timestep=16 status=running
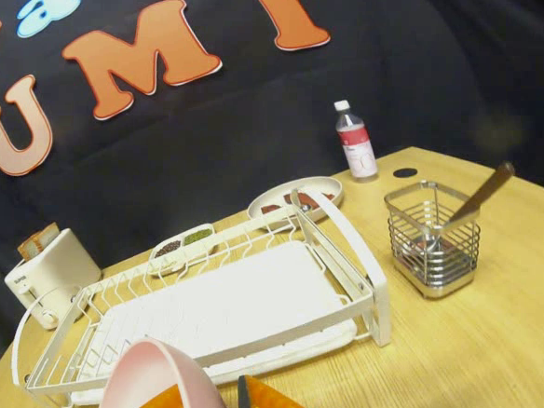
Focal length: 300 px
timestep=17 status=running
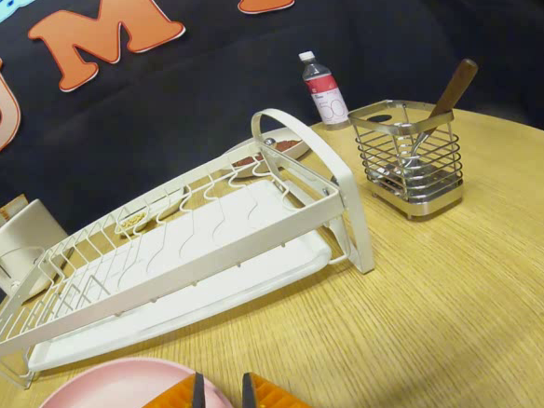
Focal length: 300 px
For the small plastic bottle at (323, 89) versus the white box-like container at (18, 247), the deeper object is the small plastic bottle.
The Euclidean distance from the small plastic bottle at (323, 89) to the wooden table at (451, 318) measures 53.7 cm.
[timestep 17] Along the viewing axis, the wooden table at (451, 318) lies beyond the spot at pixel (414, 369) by 2.6 cm.
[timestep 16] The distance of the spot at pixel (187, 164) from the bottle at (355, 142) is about 40.9 cm.
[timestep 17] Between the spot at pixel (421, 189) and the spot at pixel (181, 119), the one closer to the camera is the spot at pixel (421, 189).
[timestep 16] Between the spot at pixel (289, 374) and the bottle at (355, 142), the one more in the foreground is the spot at pixel (289, 374).
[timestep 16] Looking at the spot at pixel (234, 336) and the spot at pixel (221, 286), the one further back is the spot at pixel (221, 286).
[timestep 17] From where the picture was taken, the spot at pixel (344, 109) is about 59.8 cm away.
